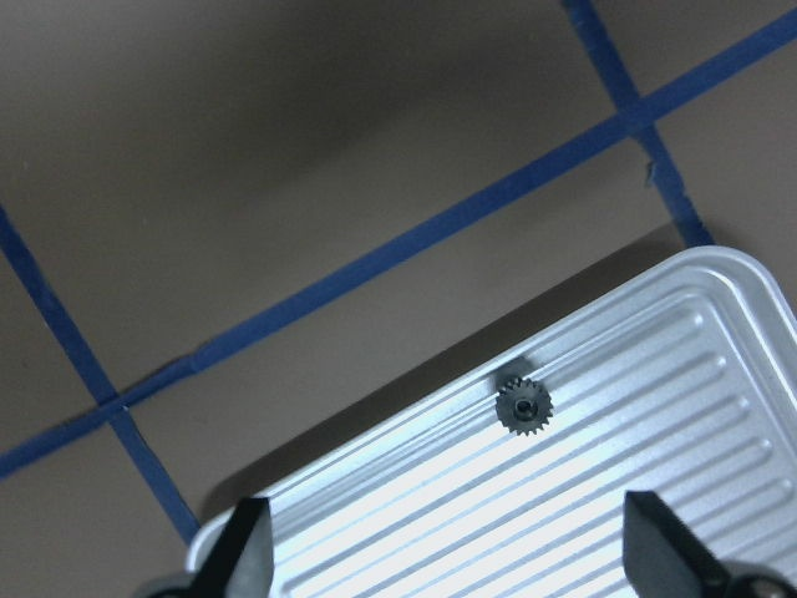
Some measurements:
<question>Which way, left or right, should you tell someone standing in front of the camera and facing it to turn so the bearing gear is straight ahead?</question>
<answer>Left.</answer>
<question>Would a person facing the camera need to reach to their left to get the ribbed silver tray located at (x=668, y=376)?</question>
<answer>Yes.</answer>
